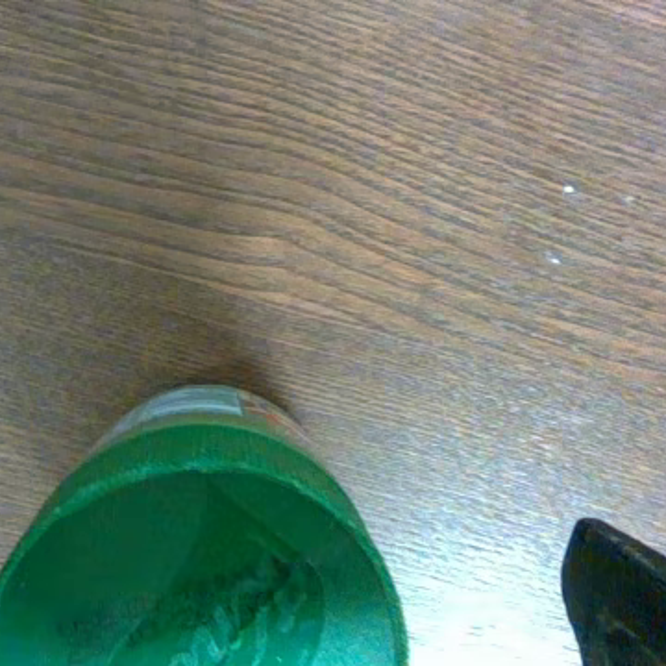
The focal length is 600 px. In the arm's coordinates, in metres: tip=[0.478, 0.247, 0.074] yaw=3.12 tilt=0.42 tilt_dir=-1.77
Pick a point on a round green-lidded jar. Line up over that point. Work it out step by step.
Round green-lidded jar: pixel (195, 561)
Spot straight below the gripper: (260, 552)
Offset right in the picture ≈ -0.010 m
Offset up in the picture ≈ 0.001 m
Picture right, in the arm's axes = (cos(yaw), sin(yaw)) = (cos(3.12), sin(3.12)) = (-1.000, 0.022)
Picture up, in the arm's axes = (-sin(yaw), cos(yaw)) = (-0.022, -1.000)
Move = offset right × picture right + offset up × picture up = -0.010 × (-1.000, 0.022) + 0.001 × (-0.022, -1.000) = (0.010, -0.001) m
Goal = tip + move = (0.478, 0.247) + (0.010, -0.001) = (0.488, 0.246) m
Length of the move = √(0.010² + (-0.001)²) = 0.010 m
Lined up before the move (within 0.02 m)? 0.010 < 0.02, so yes
